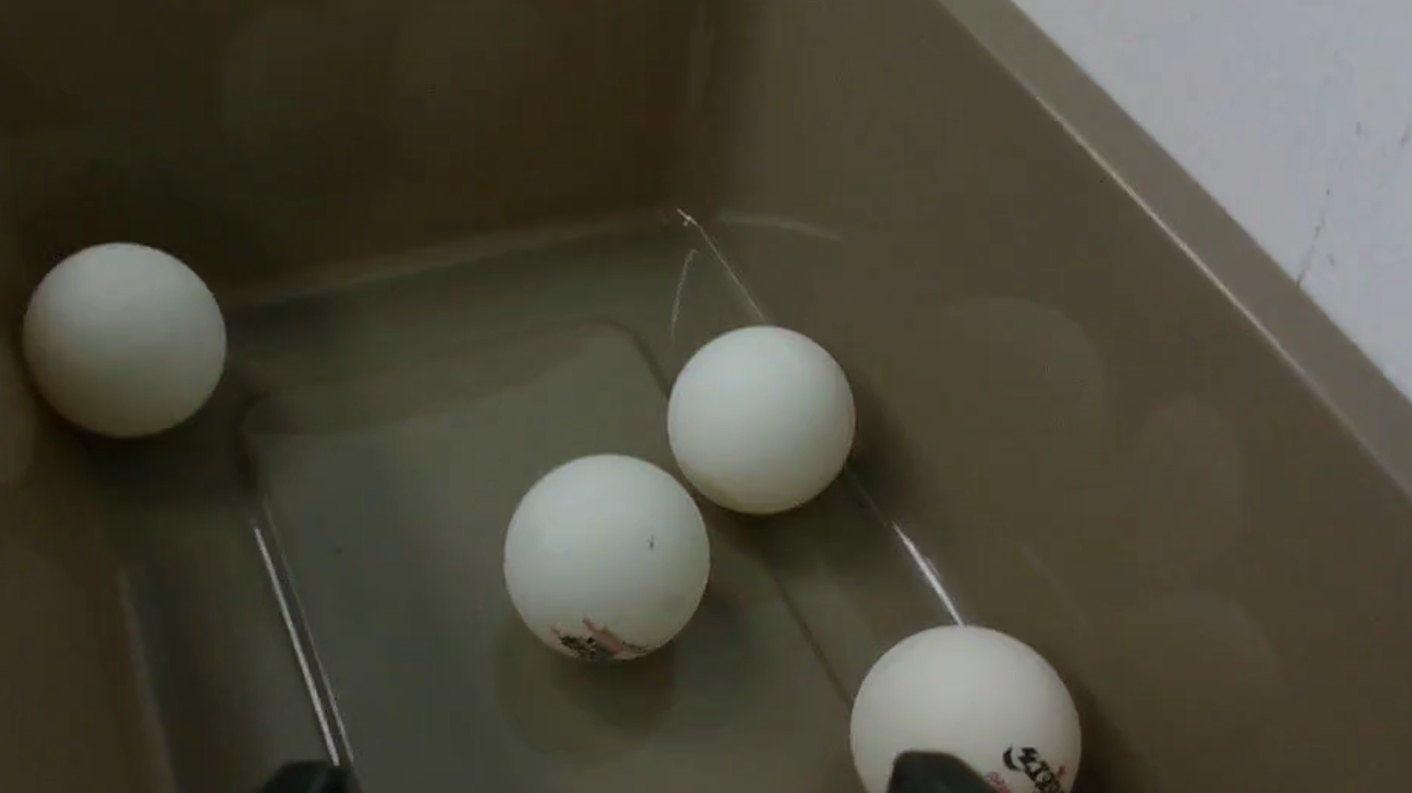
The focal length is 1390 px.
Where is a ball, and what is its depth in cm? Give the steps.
Position in the image: (605, 533)
Edge pixels: (504, 558), (708, 558)
Apparent span = 708 − 504 = 204 px
Real span ≈ 4.0 cm
Distance = focal length × real span ÷ apparent span = 1390 × 4.0 ÷ 204 = 27.3 cm
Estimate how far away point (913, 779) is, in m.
0.109
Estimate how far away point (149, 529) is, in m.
0.296
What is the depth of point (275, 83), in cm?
32.0
